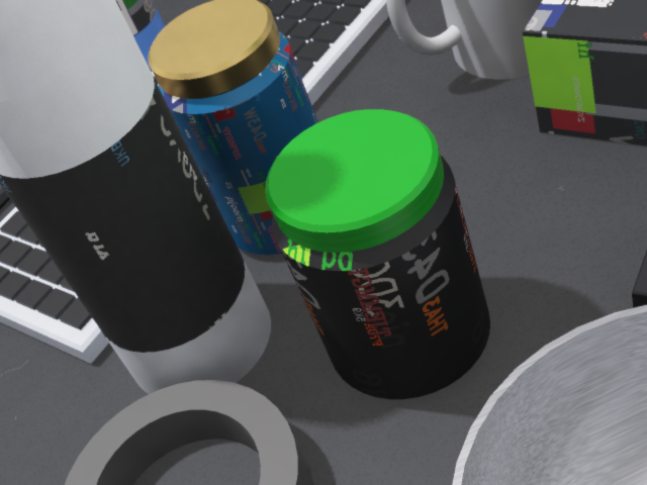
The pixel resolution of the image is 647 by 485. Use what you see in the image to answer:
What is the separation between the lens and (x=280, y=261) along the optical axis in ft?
1.717

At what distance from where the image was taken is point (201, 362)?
1.495 feet

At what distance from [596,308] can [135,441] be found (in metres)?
0.214

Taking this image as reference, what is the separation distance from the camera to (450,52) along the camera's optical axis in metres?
0.610

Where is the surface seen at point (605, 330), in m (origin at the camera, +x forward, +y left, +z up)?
(0.373, -0.105, -0.033)

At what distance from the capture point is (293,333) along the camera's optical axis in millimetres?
485

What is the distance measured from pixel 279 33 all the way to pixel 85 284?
156 millimetres

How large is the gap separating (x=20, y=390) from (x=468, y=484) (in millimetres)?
266

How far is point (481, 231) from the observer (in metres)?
0.497

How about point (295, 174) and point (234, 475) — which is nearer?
point (295, 174)

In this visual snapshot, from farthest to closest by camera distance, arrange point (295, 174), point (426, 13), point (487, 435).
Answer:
point (426, 13) > point (295, 174) > point (487, 435)

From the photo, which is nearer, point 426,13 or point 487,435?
point 487,435

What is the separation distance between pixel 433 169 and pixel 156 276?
0.416ft

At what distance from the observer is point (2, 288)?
1.792 ft

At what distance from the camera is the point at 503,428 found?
1.203 feet

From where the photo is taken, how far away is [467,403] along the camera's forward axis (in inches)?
16.89

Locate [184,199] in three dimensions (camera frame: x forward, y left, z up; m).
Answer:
(0.411, 0.058, 0.018)

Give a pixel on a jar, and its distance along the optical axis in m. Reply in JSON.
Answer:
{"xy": [380, 252], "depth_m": 0.373}
